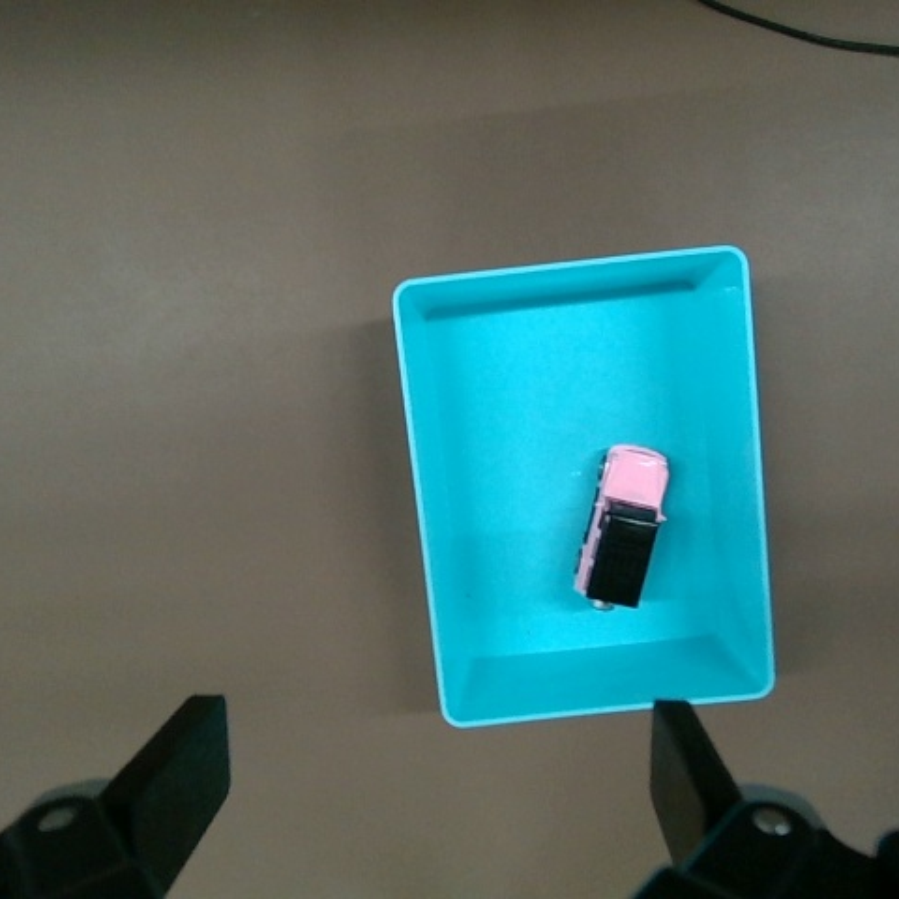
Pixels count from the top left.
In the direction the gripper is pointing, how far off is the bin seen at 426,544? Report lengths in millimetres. The bin seen at 426,544 is 349mm ahead.
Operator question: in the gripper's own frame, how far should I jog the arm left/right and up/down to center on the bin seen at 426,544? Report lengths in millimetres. Go 35mm to the left and 46mm down.
